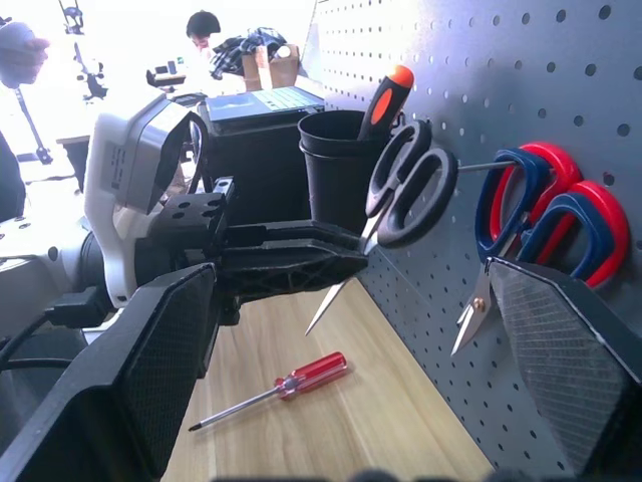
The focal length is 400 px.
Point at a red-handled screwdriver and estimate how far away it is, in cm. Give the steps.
Pixel: (328, 367)
Edges: (190, 430), (345, 360)
Apparent size = √((345 - 190)² + (430 - 360)²) = 170 px
Real size ≈ 17.9 cm
Depth = focal length × real size / apparent size = 400 × 17.9 / 170 = 42.1 cm
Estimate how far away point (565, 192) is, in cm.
20.1
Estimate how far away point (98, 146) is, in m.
0.14
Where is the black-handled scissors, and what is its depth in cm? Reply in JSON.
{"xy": [399, 180], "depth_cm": 20.4}
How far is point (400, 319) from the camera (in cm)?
48.3
